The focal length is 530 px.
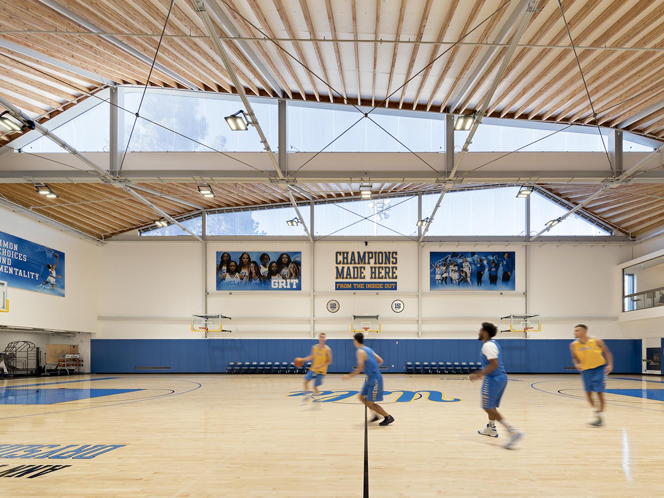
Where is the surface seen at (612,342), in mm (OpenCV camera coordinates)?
(15253, 5118, 28039)

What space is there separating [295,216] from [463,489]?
24.4 metres

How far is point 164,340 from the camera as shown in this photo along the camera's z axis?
28972 millimetres

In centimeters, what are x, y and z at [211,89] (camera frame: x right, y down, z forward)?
(-442, -587, 1946)

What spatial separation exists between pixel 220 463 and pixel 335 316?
22288 mm

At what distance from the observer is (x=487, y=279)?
2864 cm

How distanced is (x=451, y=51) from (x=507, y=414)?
9397 millimetres

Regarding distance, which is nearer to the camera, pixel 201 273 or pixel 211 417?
pixel 211 417

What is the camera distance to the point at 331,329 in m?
28.7

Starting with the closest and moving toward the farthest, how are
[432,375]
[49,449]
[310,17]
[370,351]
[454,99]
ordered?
[49,449] → [370,351] → [310,17] → [454,99] → [432,375]

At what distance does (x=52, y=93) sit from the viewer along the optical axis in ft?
60.6

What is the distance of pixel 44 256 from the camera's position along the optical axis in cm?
2516

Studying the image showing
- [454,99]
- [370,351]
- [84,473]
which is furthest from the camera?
[454,99]

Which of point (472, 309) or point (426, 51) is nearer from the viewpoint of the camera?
point (426, 51)

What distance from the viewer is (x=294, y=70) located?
16575mm

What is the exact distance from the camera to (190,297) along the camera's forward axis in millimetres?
29260

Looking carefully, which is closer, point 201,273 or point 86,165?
point 86,165

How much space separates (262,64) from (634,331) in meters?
23.8

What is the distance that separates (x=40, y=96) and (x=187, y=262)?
12.7m

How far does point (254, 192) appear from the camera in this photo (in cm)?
2651

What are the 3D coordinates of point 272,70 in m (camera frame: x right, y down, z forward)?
(-1.87, -5.65, 16.77)

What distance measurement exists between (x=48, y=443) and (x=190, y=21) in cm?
1084

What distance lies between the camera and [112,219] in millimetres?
27576
